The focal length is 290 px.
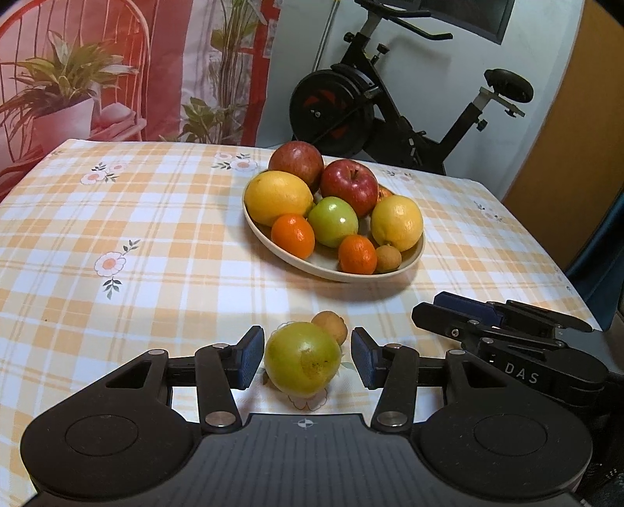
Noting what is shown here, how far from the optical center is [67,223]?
23.3 centimetres

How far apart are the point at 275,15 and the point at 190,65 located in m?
0.380

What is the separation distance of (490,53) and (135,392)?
1553mm

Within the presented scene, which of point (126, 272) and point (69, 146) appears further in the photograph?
point (69, 146)

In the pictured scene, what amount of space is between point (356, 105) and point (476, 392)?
4.271 feet

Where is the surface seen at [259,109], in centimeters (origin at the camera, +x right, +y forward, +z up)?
(-16.4, 92.5, 55.2)

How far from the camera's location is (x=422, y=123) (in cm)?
125.7

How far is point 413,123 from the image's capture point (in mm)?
1281

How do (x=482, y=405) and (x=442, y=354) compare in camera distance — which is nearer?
(x=482, y=405)

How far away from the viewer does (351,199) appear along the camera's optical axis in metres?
0.280

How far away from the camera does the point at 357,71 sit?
42.17 inches

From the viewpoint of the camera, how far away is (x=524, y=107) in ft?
2.906

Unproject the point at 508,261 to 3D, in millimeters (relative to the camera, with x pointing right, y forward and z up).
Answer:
(297, 352, 5)

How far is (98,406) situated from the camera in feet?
0.184

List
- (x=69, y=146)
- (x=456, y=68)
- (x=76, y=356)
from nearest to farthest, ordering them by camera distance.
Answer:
1. (x=76, y=356)
2. (x=69, y=146)
3. (x=456, y=68)

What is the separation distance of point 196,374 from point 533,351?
0.164m

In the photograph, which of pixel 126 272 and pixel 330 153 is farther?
pixel 330 153

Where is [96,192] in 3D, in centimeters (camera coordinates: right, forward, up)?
(-25.4, 27.9, 8.8)

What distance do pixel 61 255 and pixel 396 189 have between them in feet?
1.454

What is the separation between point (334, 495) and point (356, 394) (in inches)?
6.18

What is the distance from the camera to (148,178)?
316 millimetres

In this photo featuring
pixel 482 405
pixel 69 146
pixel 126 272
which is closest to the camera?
pixel 482 405

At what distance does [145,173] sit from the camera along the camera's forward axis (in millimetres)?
323
